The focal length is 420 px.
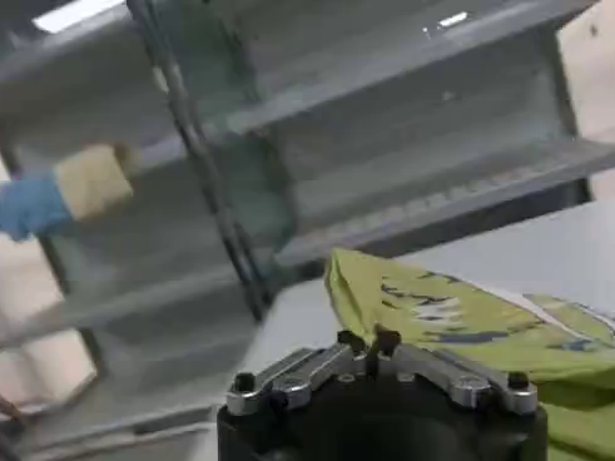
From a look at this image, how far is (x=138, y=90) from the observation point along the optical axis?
1.434 m

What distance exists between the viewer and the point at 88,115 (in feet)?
4.887

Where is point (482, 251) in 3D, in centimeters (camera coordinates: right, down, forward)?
(22.6, 2.7, 51.2)

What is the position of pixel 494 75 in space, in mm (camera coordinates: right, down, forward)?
(567, -469, 1210)

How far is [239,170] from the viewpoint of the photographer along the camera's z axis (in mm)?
1088

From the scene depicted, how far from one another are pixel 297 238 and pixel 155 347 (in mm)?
833

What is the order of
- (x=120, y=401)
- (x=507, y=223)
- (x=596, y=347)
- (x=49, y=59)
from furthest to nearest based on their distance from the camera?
(x=120, y=401) → (x=507, y=223) → (x=49, y=59) → (x=596, y=347)

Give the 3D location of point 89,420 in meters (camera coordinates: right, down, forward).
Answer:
(-0.708, 0.621, 1.400)

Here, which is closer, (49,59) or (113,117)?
(49,59)

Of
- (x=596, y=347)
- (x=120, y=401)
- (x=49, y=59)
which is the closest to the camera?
(x=596, y=347)

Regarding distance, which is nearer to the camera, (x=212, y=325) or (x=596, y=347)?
(x=596, y=347)

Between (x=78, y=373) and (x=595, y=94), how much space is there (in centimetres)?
255.2

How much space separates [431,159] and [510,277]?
0.945 meters

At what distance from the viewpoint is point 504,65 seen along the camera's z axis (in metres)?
1.198

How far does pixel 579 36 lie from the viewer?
113.6 cm

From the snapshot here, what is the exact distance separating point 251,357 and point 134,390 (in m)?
1.227

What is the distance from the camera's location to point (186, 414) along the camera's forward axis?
1.238 metres

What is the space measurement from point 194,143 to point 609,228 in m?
0.799

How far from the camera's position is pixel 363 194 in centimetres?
137.1

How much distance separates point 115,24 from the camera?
99.6 centimetres

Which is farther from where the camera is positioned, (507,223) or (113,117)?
(113,117)

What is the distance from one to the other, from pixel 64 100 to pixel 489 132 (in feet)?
4.630

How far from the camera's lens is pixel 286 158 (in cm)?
139.1
